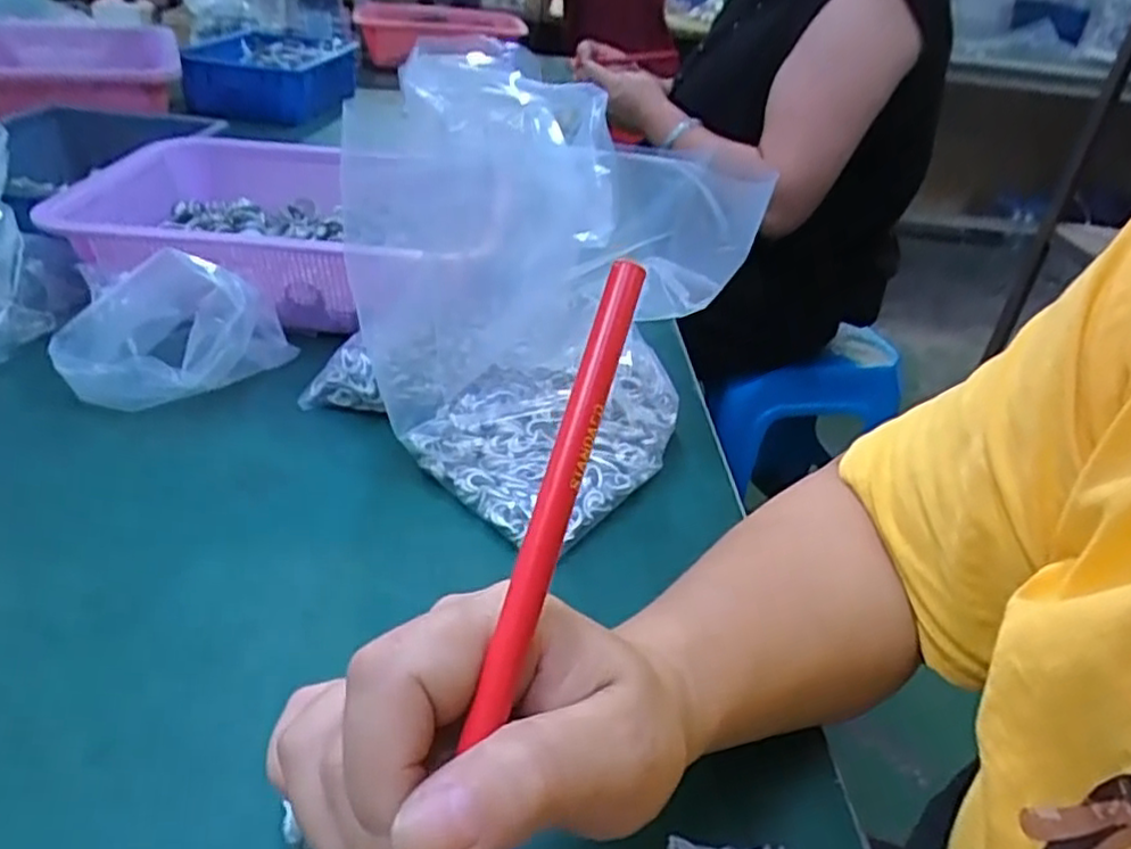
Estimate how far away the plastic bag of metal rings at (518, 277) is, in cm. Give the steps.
Endpoints: (518, 44), (518, 545)
Real size ≈ 27.9 cm
Size in pixels = 545 - 44 = 501 px
Focal length ≈ 750 px
Depth = focal length * real size / size in pixels = 750 * 27.9 / 501 = 41.8 cm
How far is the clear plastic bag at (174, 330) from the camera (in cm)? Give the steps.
Endpoints: (54, 368), (271, 307)
Real size ≈ 13.9 cm
Size in pixels = sqrt((271 - 54)^2 + (368 - 307)^2) = 225 px
Depth = focal length * real size / size in pixels = 750 * 13.9 / 225 = 46.3 cm
